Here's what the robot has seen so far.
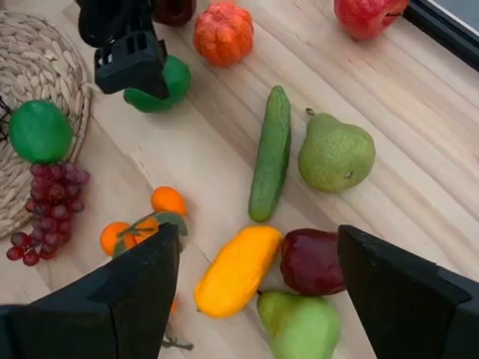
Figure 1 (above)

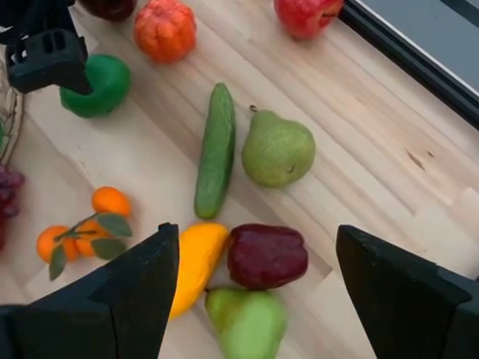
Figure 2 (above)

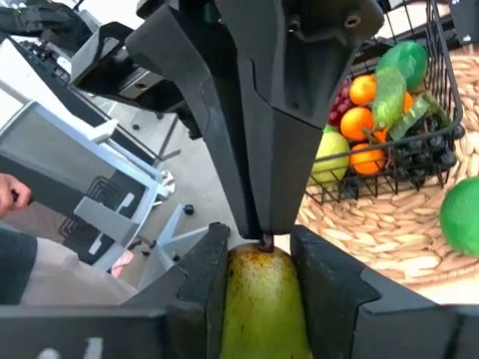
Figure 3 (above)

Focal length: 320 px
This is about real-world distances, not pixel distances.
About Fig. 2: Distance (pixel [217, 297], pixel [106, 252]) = 133 millimetres
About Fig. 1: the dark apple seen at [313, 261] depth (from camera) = 314 millimetres
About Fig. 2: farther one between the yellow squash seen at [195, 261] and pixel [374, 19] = Pixel [374, 19]
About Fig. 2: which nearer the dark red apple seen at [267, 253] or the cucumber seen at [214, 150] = The dark red apple
